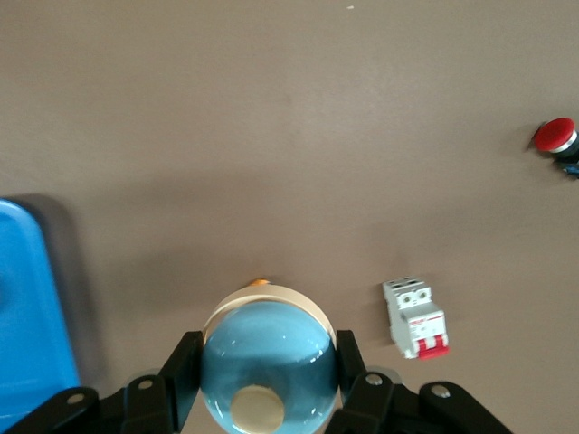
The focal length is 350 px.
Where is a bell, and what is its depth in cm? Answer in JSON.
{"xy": [267, 367], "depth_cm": 12.5}
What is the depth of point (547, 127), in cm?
37.3
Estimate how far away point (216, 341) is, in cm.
13.4
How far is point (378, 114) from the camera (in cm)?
36.4
